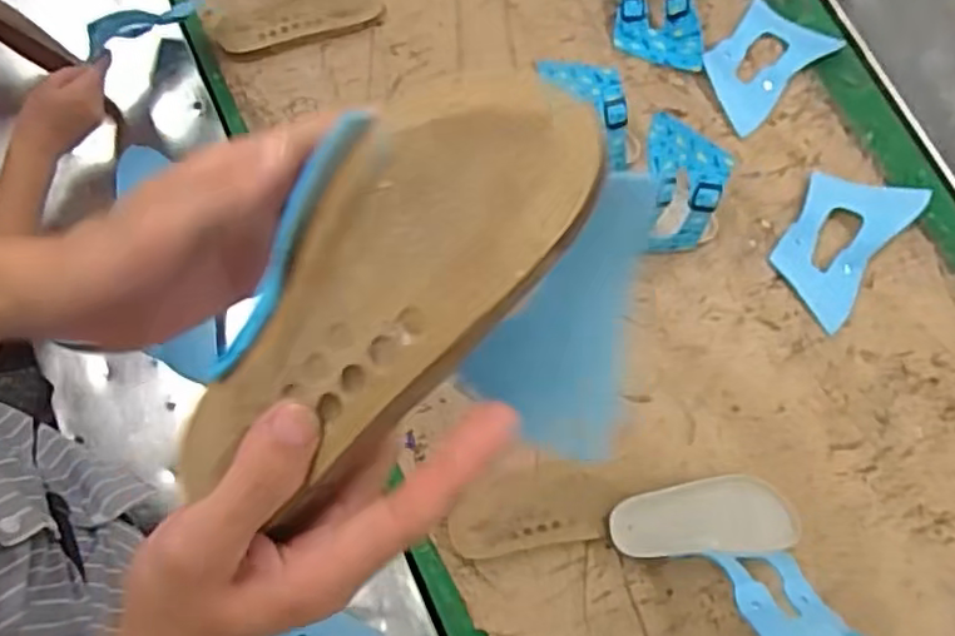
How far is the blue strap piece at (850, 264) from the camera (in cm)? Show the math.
Opposite edges: (926, 189), (826, 333)
Physical size ~ 20.8 cm
Size in pixels = sqrt((926 - 826)**2 + (333 - 189)**2) = 175 px
Focal length ~ 770 px
Distance = focal length * physical size / size in pixels = 770 * 20.8 / 175 = 91.5 cm
